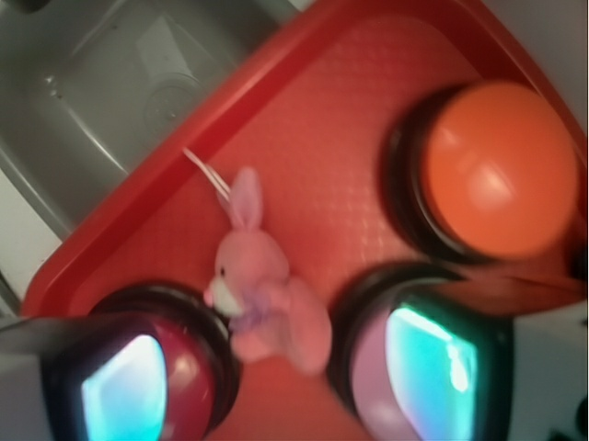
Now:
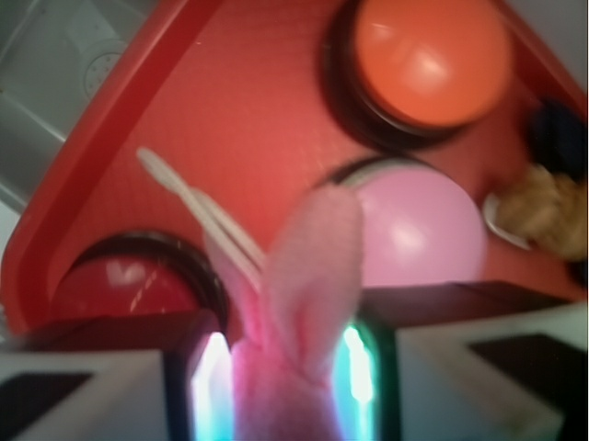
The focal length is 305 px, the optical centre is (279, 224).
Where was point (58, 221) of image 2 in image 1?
[92, 258]
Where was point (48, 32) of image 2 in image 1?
[119, 50]
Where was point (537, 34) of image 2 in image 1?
out of view
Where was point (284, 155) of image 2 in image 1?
[331, 241]
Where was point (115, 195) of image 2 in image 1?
[154, 243]
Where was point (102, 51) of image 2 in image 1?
[169, 83]
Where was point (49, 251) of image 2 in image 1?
[76, 282]
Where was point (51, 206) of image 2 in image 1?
[90, 244]
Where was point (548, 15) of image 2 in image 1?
out of view
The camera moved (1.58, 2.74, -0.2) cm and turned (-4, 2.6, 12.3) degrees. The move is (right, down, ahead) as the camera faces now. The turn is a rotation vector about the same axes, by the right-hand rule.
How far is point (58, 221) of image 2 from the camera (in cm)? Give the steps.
Same point in image 1: (92, 258)
Lens distortion: too large to triangulate
Estimated depth ≈ 14.2 cm
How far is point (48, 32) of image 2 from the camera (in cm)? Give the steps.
Same point in image 1: (119, 50)
Lens distortion: too large to triangulate
Estimated depth ≈ 19.5 cm
